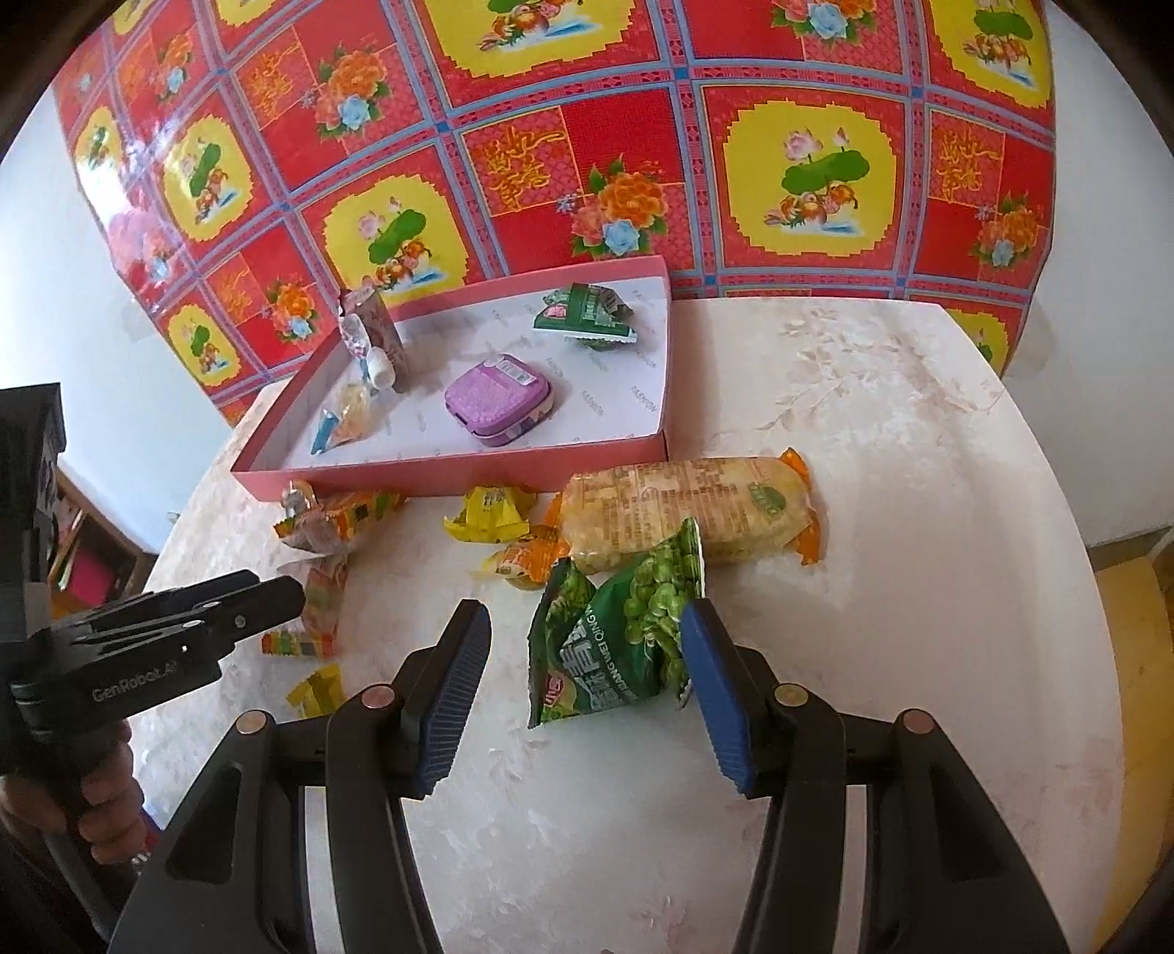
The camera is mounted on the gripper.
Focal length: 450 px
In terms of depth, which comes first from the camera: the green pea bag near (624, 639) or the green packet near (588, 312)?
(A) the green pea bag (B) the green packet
A

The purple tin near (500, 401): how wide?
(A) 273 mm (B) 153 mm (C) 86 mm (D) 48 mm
D

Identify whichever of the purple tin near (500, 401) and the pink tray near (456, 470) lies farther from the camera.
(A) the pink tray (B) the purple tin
B

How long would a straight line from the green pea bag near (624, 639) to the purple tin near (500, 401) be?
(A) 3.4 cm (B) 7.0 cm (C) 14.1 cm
C

